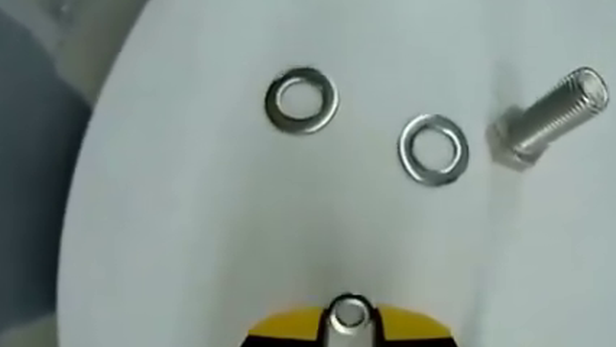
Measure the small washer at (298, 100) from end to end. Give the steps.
True span ≈ 3.6 cm
Edge pixels: (265, 100), (337, 100)
Span in the image = 337 − 265 = 72 px
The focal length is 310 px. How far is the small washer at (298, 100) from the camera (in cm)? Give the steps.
Distance = focal length × true span / span in the image = 310 × 3.6 / 72 = 15.5 cm
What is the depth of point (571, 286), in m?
0.13
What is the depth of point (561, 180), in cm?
14.1
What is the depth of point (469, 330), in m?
0.12
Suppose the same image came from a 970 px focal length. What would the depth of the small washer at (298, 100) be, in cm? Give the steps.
Distance = focal length × true span / span in the image = 970 × 3.6 / 72 = 48.5 cm
